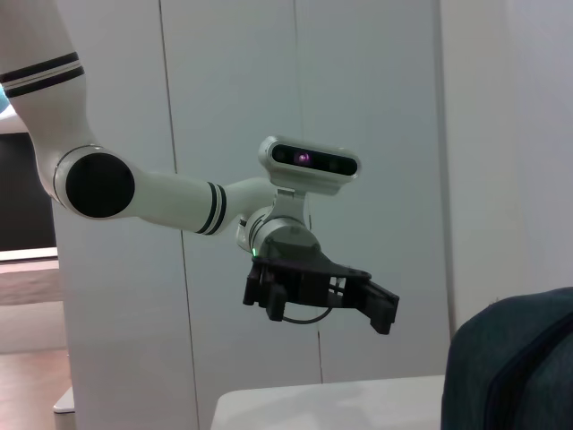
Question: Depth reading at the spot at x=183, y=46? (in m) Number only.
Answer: 1.48

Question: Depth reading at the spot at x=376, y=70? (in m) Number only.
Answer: 1.43

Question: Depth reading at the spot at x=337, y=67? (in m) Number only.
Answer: 1.44

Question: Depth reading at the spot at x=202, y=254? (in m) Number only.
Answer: 1.51

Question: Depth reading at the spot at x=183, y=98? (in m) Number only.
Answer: 1.49

